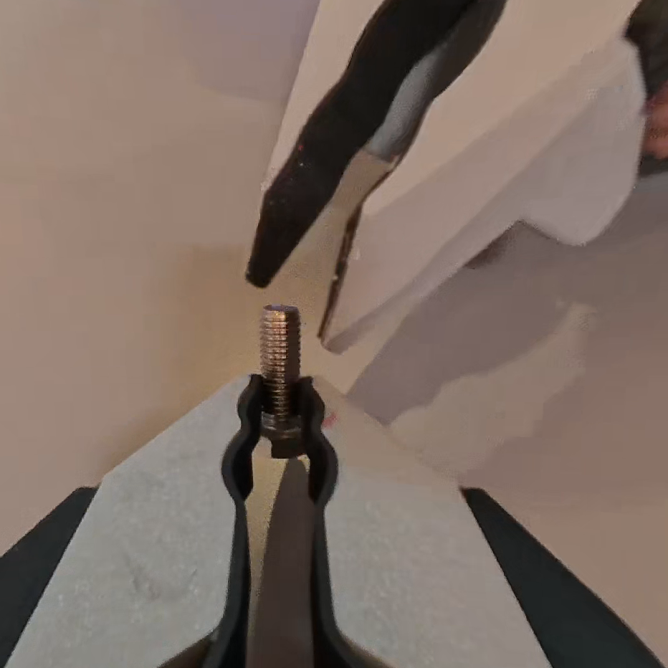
For the surface at (395, 431) versus the surface at (167, 252), closer to the camera is the surface at (395, 431).
From the look of it, the surface at (26, 327) is 0.207 meters from the camera.
Seen from the camera, the surface at (382, 527) lies at a depth of 0.085 meters.
The surface at (276, 100) lies at roughly 0.252 meters from the camera.
The vector from the surface at (276, 100) to the surface at (382, 527) has a length of 0.209 meters.
